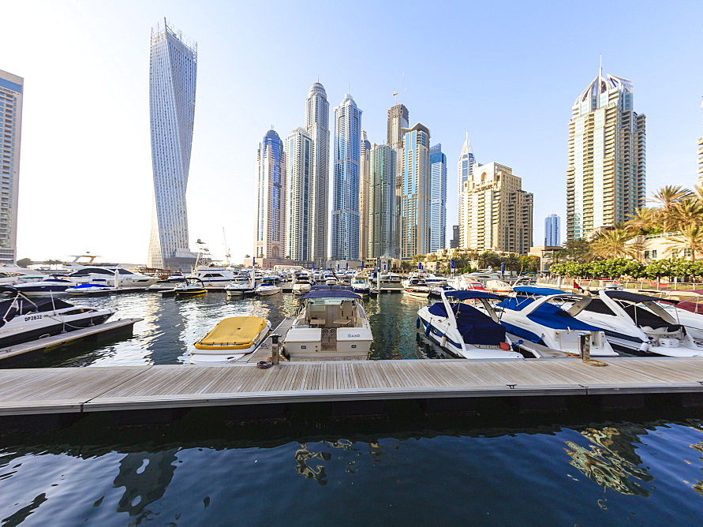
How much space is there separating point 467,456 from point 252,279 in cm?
4811

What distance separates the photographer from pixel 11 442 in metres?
6.59

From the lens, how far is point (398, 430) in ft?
23.4

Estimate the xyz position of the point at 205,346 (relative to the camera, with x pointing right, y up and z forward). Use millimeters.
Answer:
(-5182, -2972, 10829)

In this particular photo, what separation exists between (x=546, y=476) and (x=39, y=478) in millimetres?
9157

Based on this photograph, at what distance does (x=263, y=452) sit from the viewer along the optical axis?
20.6 ft

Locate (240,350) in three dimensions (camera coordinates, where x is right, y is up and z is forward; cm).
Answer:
(-395, -311, 1080)

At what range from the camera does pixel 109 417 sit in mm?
7460

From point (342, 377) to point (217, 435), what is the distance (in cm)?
325

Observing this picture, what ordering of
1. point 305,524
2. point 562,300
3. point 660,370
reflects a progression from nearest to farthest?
point 305,524 < point 660,370 < point 562,300

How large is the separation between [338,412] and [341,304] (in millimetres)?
7849

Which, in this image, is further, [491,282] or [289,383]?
[491,282]

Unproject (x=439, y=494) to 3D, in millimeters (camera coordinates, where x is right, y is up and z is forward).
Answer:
(1485, -3898, 5045)

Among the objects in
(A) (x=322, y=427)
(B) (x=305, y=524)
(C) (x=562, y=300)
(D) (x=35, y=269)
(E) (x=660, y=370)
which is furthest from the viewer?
(D) (x=35, y=269)

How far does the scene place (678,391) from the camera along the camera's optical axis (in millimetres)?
7804

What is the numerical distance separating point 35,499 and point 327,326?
32.1 ft

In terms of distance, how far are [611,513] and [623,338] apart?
11.3 meters

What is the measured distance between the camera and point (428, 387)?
24.8ft

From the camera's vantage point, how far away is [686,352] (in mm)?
11008

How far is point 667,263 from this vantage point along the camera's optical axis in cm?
3649

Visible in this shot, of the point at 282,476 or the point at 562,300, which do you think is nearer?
the point at 282,476

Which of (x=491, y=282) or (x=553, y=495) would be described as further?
(x=491, y=282)

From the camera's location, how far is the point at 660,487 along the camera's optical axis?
16.6 ft
